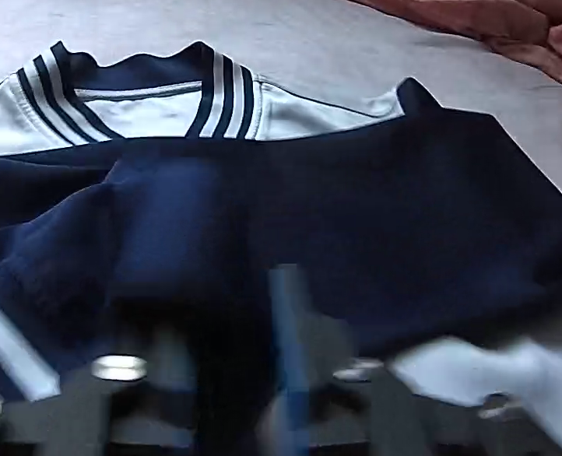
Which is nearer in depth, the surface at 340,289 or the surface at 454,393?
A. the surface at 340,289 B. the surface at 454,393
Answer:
B.
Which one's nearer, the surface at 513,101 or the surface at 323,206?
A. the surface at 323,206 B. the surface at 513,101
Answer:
A.
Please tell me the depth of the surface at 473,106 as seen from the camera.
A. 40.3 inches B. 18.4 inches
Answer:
B.
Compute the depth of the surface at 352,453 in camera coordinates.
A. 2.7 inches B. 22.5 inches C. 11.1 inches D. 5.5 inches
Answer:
A.
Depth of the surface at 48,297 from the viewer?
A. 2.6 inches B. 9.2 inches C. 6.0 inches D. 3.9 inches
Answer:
C.
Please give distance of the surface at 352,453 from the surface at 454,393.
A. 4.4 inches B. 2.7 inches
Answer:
A.
